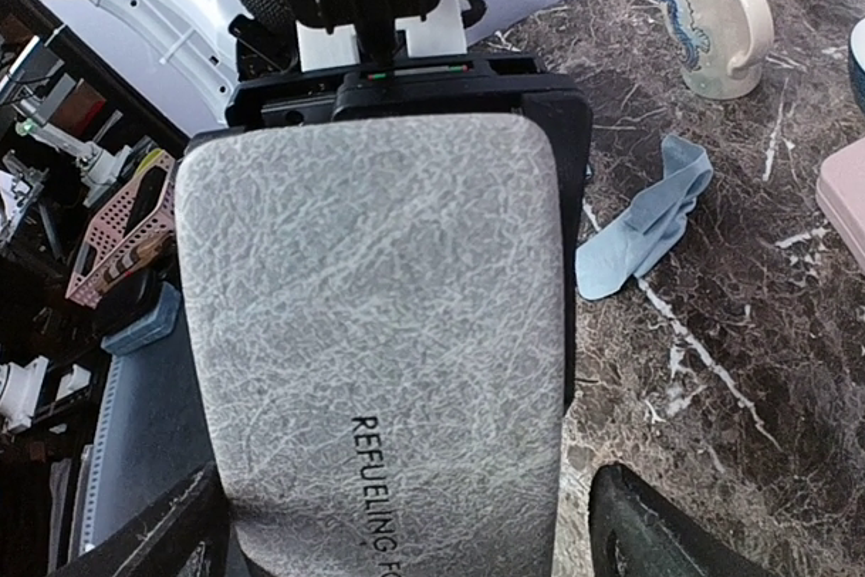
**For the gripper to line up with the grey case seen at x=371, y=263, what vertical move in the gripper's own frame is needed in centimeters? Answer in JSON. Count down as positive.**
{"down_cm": -5.2}

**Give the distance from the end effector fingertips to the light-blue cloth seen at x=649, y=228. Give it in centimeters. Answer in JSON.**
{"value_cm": 27.2}

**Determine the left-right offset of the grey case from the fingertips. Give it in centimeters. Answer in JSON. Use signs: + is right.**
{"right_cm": -0.6}

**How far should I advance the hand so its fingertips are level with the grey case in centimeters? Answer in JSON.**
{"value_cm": 0.6}

